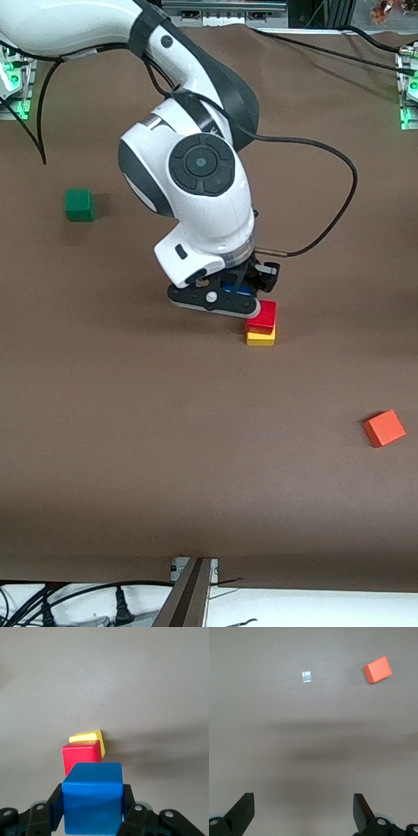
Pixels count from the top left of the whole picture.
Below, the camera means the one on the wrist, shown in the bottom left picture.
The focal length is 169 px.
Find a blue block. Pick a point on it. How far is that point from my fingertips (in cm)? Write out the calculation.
Where the fingertips would meet: pixel (95, 793), depth ~ 16.4 cm
Blue block: pixel (93, 797), depth ~ 13.5 cm
Ahead = object depth - fingertip depth = 13.5 - 16.4 = -2.9 cm
Right of the fingertips ~ 0.0 cm
Down from the fingertips ~ -0.7 cm
Straight-line distance = sqrt(ahead**2 + right**2 + down**2) = sqrt((-2.9)**2 + 0.0**2 + (-0.7)**2) = 3.0 cm
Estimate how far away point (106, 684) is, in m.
0.319
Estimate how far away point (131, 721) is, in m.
0.323
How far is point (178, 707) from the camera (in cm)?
30.8
